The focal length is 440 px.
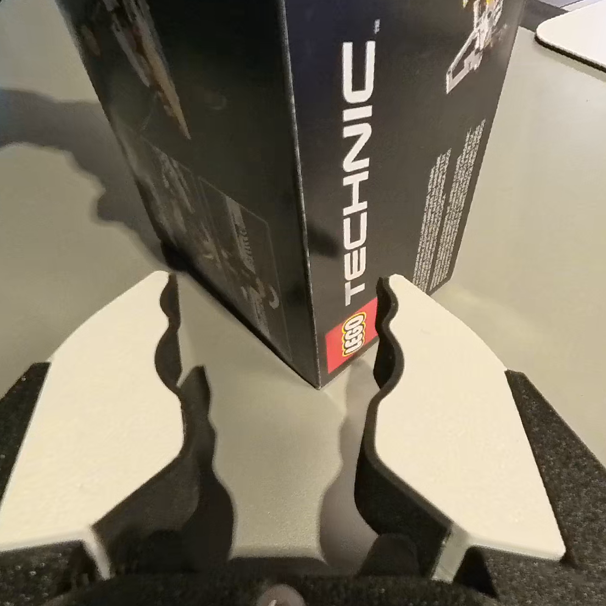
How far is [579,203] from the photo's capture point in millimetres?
250

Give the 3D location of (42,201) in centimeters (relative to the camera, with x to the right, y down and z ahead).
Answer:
(-18.2, -7.0, 29.8)

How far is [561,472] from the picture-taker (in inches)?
2.89

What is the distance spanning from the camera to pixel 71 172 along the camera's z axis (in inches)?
12.48

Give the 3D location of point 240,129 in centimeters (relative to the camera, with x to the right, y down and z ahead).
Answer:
(-1.6, -4.4, 11.1)

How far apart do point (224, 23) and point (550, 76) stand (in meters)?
0.33

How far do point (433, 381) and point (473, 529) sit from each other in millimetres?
31

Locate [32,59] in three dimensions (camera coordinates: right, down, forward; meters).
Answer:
(-0.292, -0.262, 0.461)

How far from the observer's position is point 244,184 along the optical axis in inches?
4.86

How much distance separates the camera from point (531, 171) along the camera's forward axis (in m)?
0.27

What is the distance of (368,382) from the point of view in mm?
193

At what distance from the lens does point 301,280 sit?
0.13m

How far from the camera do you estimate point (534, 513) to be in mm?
67

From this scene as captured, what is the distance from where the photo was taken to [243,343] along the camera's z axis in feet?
0.69

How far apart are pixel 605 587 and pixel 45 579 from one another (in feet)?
0.23
